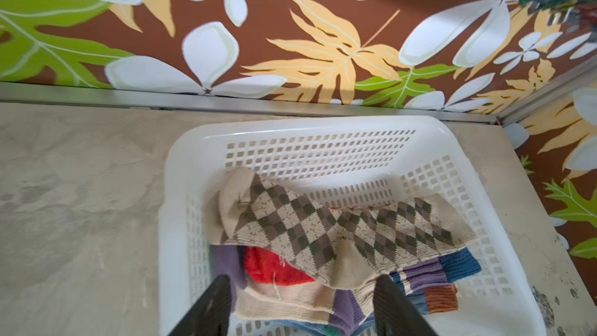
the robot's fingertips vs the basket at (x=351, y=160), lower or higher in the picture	Lower
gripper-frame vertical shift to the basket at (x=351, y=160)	8.1 cm down
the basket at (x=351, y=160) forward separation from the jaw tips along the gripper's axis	24.1 cm
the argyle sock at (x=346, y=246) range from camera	25.3 cm
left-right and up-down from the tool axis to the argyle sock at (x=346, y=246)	4.2 cm right, 10.9 cm down
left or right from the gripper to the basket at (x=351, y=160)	Right
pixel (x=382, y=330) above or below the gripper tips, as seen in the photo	Below
